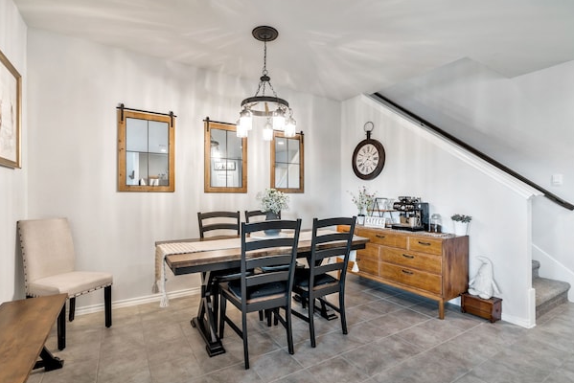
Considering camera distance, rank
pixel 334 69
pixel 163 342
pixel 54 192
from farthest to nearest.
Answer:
1. pixel 334 69
2. pixel 54 192
3. pixel 163 342

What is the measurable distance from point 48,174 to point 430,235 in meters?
3.88

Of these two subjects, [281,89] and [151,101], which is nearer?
[151,101]

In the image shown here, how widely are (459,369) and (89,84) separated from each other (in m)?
4.12

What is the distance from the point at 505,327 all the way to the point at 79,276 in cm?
385

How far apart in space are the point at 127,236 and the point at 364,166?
3328mm

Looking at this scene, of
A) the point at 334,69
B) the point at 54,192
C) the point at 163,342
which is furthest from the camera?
the point at 334,69

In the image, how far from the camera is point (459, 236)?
3193mm

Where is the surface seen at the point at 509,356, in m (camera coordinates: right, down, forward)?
(1.68, 1.25, 2.22)

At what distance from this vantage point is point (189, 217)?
3595 mm

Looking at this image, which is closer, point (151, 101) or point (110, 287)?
point (110, 287)

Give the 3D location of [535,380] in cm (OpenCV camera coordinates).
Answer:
(163, 124, 193)

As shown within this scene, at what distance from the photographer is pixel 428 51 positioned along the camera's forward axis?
3183 mm

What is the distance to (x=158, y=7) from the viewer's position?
2476mm

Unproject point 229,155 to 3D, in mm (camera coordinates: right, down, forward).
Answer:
(-753, -469, 3922)

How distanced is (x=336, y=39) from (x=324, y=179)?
2277 millimetres

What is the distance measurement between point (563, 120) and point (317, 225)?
3226 millimetres

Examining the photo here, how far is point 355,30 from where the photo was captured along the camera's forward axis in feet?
9.17

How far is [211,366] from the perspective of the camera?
2.10m

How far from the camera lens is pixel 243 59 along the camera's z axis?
3.46 metres

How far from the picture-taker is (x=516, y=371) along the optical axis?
79.9 inches

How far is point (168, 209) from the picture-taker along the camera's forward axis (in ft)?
11.4
